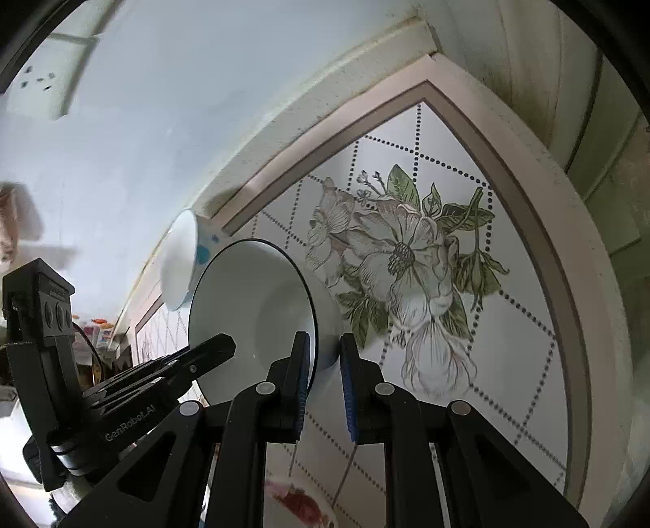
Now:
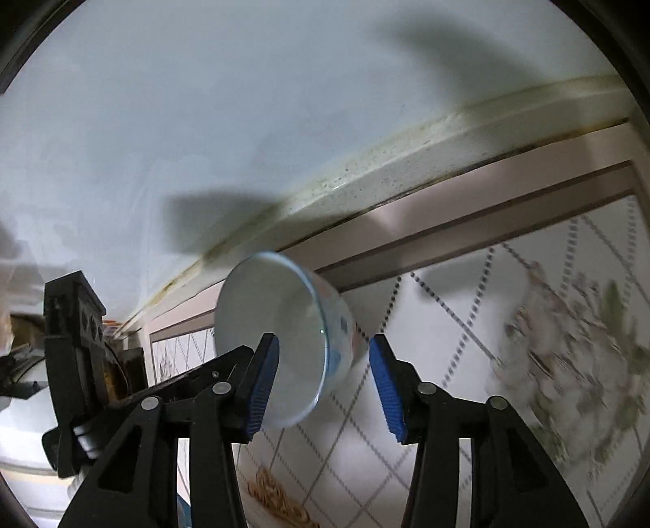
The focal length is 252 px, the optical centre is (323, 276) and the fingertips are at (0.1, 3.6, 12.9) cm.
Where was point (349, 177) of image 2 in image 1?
[224, 164]
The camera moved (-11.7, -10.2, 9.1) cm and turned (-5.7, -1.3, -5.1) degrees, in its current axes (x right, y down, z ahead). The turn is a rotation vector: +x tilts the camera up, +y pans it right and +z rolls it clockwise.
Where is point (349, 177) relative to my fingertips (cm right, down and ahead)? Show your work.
Same point in image 1: (224, 164)
Lens distortion: too large to triangulate
Depth by eye ≈ 16.0 cm
Right of the camera ≈ 1.7 cm
Down from the camera ≈ -6.6 cm
Offset = (right, down, depth) − fingertips = (1.7, -6.6, 16.0) − (0.1, 3.6, 12.9) = (1.6, -10.2, 3.1) cm
Would the fingertips close on that exact spot? no
